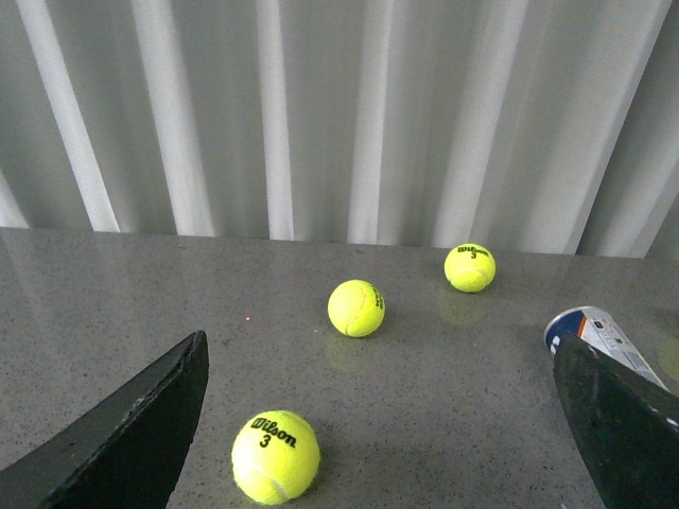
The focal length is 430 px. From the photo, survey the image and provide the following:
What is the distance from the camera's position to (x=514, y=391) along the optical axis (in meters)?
0.45

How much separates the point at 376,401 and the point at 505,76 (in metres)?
0.45

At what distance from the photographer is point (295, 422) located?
0.33 metres

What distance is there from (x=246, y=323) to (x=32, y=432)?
22.7 cm

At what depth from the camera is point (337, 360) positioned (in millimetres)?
471

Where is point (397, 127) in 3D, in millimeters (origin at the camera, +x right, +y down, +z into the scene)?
(83, -189, 602)

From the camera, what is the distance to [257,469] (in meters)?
0.30

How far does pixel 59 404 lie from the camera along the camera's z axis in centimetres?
39.8

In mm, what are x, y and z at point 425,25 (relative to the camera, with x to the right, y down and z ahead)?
(112, -302, 541)

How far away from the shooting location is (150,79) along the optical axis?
1.866 feet

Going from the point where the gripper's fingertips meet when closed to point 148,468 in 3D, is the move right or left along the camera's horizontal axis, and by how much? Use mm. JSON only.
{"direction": "left", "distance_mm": 43}

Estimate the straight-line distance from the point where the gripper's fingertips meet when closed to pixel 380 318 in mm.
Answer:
393

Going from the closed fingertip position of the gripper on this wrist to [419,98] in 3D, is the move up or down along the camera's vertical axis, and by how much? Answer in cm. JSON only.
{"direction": "up", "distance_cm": 25.0}

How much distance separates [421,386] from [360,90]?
398mm

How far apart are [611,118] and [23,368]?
78.8cm

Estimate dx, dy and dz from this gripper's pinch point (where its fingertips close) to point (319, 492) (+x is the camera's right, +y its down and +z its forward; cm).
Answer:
(-2.5, 16.7, 23.9)

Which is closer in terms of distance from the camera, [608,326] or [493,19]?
[608,326]

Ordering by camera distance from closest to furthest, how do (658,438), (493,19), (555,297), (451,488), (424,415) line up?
(658,438) < (451,488) < (424,415) < (493,19) < (555,297)

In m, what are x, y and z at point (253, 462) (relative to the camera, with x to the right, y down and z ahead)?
(-0.063, 0.147, 0.306)

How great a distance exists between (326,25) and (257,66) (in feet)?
0.35

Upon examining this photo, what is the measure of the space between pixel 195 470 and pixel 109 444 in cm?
33.3

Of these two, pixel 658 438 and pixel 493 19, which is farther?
pixel 493 19

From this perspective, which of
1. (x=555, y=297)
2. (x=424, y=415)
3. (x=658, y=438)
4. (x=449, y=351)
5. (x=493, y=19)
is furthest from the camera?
(x=555, y=297)

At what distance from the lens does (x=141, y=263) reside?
24.26 inches

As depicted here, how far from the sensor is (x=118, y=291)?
1.830ft

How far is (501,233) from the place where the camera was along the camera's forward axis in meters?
0.72
